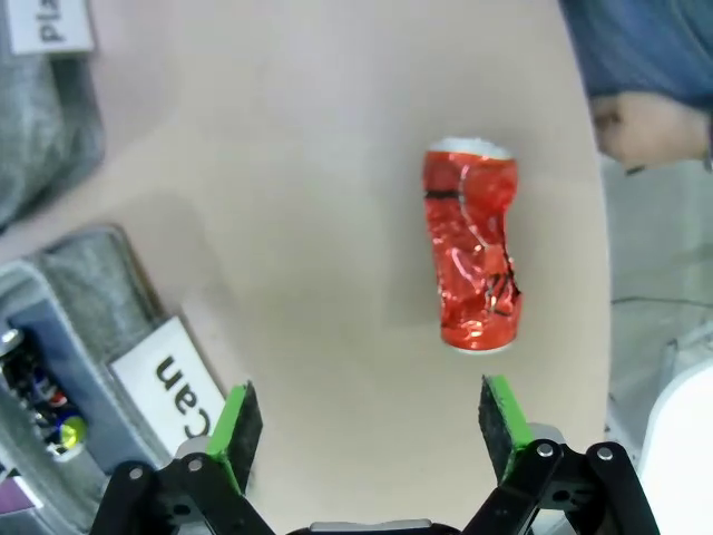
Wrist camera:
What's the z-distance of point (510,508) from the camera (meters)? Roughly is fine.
Its depth is about 0.07 meters.
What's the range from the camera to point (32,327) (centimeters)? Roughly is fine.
That's 30 centimeters.
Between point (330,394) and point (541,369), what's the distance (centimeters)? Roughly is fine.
I'd say 17 centimeters.
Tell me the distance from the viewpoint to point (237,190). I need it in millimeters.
261 millimeters or so.
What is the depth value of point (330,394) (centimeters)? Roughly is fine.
It's roughly 31 centimeters from the lens.
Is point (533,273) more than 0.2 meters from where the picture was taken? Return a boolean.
True
